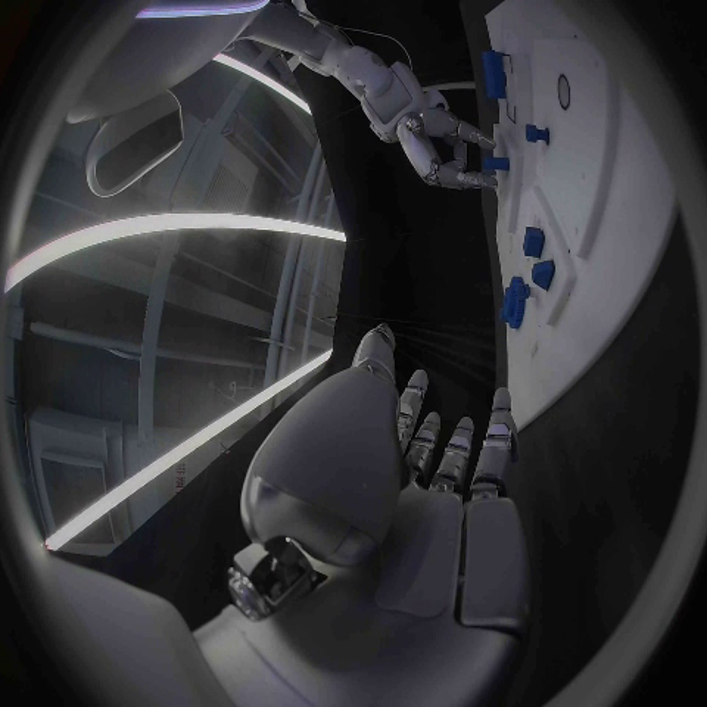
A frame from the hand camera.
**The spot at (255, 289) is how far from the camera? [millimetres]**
2134 mm

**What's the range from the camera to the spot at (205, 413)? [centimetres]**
186.9 cm

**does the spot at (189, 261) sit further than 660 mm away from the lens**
yes

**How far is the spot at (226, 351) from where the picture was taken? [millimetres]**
1915 mm

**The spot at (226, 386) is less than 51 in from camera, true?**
no

